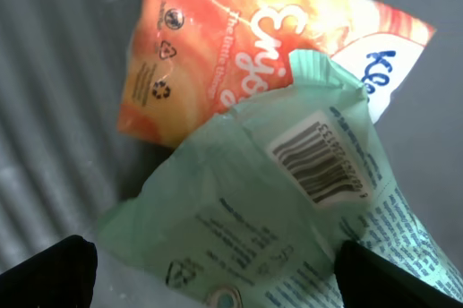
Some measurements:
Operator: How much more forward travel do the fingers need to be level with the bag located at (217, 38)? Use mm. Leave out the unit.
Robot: 31
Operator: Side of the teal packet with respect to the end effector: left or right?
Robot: right
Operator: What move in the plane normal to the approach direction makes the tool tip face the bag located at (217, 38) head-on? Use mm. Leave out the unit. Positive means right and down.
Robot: +2, -64
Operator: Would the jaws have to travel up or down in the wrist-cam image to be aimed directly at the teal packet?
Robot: up
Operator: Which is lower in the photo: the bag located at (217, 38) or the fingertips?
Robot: the fingertips
